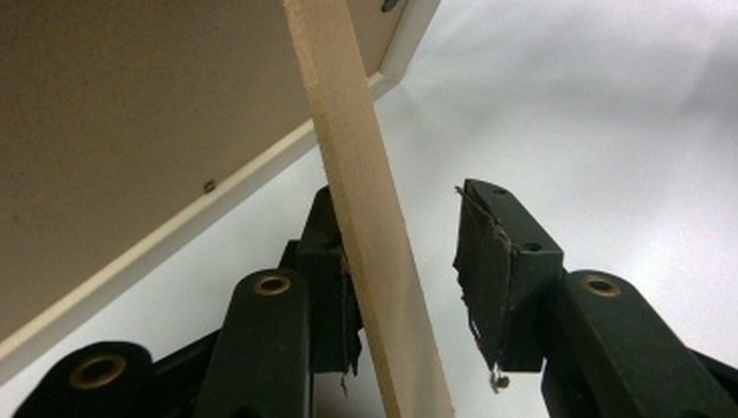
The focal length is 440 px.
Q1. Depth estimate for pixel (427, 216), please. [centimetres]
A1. 19.6 cm

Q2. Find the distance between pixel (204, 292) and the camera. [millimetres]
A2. 175 mm

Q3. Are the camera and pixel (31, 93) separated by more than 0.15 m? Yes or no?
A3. no

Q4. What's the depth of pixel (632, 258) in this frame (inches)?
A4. 7.3 in

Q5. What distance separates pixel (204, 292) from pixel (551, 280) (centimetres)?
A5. 14.4 cm

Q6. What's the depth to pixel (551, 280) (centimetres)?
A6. 7.1 cm

